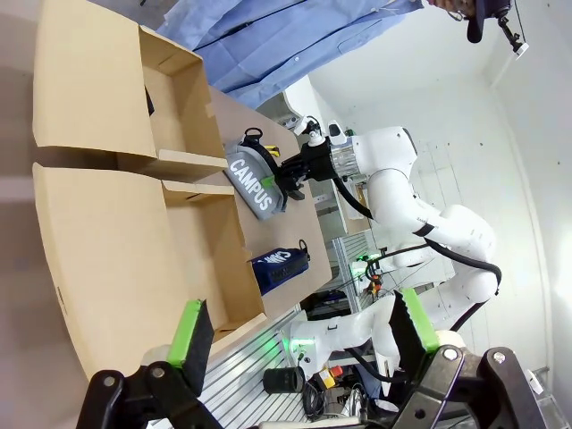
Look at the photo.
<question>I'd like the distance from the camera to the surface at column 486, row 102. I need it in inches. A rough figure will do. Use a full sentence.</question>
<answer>The surface at column 486, row 102 sits 118 in from the camera.</answer>
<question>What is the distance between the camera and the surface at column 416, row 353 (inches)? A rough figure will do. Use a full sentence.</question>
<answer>Measured from the camera, the surface at column 416, row 353 is 4 in away.</answer>
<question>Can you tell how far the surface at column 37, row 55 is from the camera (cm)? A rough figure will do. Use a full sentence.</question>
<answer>In camera coordinates, the surface at column 37, row 55 has a depth of 24 cm.</answer>
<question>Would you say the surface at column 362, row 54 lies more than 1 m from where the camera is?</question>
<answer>Yes</answer>
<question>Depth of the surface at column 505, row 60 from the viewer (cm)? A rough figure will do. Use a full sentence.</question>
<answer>The distance between the lens and the surface at column 505, row 60 is 250 cm.</answer>
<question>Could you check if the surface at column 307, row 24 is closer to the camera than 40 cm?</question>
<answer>No</answer>
